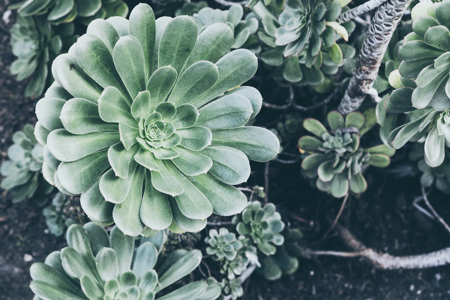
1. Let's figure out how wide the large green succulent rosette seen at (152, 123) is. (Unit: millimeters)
About 200 mm.
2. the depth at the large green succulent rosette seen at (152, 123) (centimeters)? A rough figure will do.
About 45 cm.
